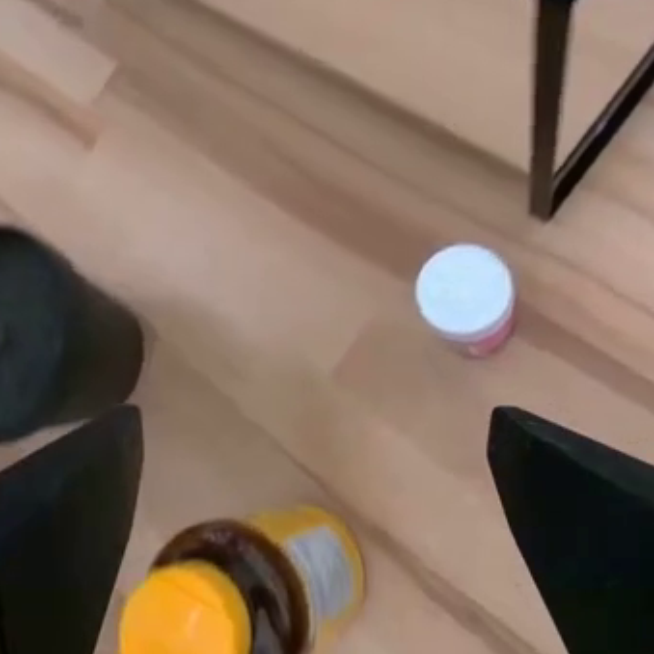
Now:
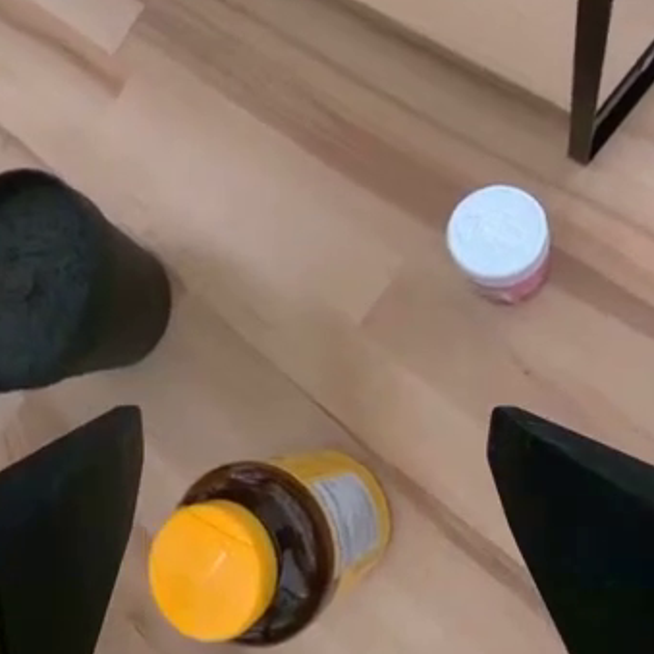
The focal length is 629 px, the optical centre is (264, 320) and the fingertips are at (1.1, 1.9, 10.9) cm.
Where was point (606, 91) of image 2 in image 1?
[565, 152]
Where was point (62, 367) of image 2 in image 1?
[33, 419]
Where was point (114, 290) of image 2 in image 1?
[88, 343]
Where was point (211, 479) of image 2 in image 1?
[183, 539]
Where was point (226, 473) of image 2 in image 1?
[199, 533]
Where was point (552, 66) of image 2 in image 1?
[510, 129]
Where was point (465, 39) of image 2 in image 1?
[429, 102]
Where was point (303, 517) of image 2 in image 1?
[276, 577]
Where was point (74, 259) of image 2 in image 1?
[46, 314]
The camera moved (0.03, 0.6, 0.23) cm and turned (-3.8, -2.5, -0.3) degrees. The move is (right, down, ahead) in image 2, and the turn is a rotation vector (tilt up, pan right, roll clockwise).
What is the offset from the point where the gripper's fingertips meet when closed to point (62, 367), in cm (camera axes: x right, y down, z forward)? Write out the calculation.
Same point in image 1: (33, 419)
Lens distortion: small
With the camera's turn undone = (33, 419) rotated by (3.8, 2.5, 0.3) degrees = (65, 374)
Disparity in y = 374 - 367 = 7 px, too small to triangulate
Depth by eye ≈ 32.4 cm
Right of the camera = (x - centre x) × depth / focal length = (62 - 264) × 32.4 / 629 = -10.4 cm
Down from the camera = (y - centre y) × depth / focal length = (367 - 320) × 32.4 / 629 = 2.4 cm
From the fingertips = (right, down, depth) - fingertips = (-10.4, 2.4, 32.4) - (1.1, 1.9, 10.9) = (-11.5, 0.5, 21.5) cm
Between the fingers? no
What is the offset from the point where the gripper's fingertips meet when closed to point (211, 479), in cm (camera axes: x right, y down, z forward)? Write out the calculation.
Same point in image 1: (183, 539)
Lens distortion: small
With the camera's turn undone = (183, 539) rotated by (3.8, 2.5, 0.3) degrees = (211, 492)
Disparity in y = 492 - 479 = 13 px
Pixels from centre = 492 - 320 = 172 px
Depth = (focal length × move down - pixels from centre × move ahead) / disparity = (629 × 0.6 - 172 × 0.23) / 13 = (377.4 - 39.56) / 13 = 337.84 / 13 = 26.0 cm
Right of the camera = (x - centre x) × depth / focal length = (211 - 264) × 26.0 / 629 = -2.2 cm
Down from the camera = (y - centre y) × depth / focal length = (479 - 320) × 26.0 / 629 = 6.6 cm
From the fingertips = (right, down, depth) - fingertips = (-2.2, 6.6, 26.0) - (1.1, 1.9, 10.9) = (-3.3, 4.7, 15.1) cm
Between the fingers? no
